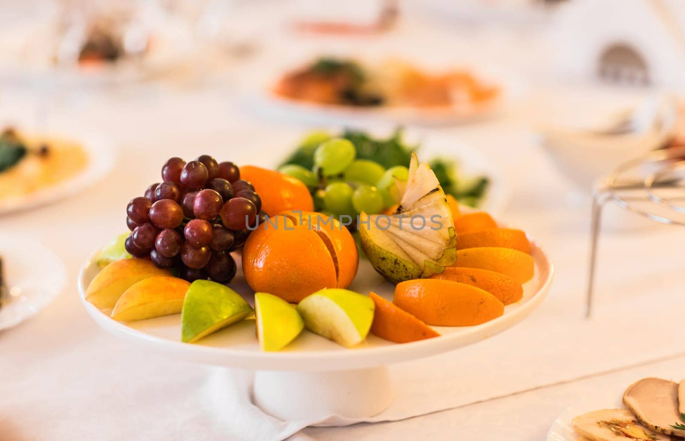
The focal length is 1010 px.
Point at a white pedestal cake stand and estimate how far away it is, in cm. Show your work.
Location: (311, 355)
Endpoints: (102, 327), (544, 297)
Apparent size = √((544 − 102)² + (327 − 297)²) = 443 px
Physical size ≈ 24.5 cm
Distance from the camera = focal length × physical size ÷ apparent size = 1010 × 24.5 ÷ 443 = 55.9 cm
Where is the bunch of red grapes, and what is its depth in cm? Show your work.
Location: (194, 219)
Endpoints: (129, 252), (253, 187)
Apparent size = √((253 − 129)² + (252 − 187)²) = 140 px
Physical size ≈ 8.1 cm
Distance from the camera = focal length × physical size ÷ apparent size = 1010 × 8.1 ÷ 140 = 58.4 cm
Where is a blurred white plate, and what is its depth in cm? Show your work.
Location: (383, 111)
Endpoints: (251, 103), (520, 93)
Apparent size = √((520 − 251)² + (103 − 93)²) = 269 px
Physical size ≈ 30.7 cm
Distance from the camera = focal length × physical size ÷ apparent size = 1010 × 30.7 ÷ 269 = 115.3 cm
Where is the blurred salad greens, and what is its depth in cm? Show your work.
Location: (392, 159)
Endpoints: (302, 140), (489, 183)
Apparent size = √((489 − 302)² + (183 − 140)²) = 192 px
Physical size ≈ 16.3 cm
Distance from the camera = focal length × physical size ÷ apparent size = 1010 × 16.3 ÷ 192 = 85.7 cm
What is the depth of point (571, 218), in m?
0.881
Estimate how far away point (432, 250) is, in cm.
58.1
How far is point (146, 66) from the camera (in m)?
1.328
